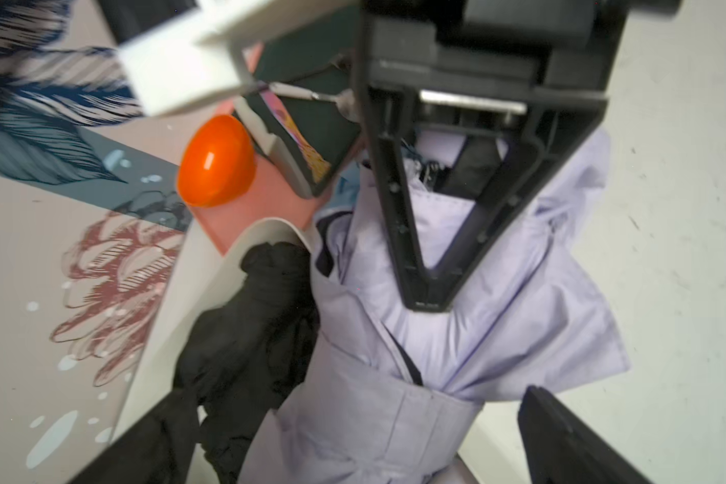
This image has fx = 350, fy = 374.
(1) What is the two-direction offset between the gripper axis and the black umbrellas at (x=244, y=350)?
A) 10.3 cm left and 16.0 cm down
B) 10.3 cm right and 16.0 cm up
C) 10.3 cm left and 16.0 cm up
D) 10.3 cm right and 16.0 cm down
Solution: A)
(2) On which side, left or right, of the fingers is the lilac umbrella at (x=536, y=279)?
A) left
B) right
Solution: B)
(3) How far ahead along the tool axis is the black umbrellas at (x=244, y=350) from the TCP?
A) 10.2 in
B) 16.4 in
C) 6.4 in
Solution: C)
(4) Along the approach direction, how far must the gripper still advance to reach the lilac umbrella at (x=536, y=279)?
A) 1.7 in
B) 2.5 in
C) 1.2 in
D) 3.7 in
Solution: C)
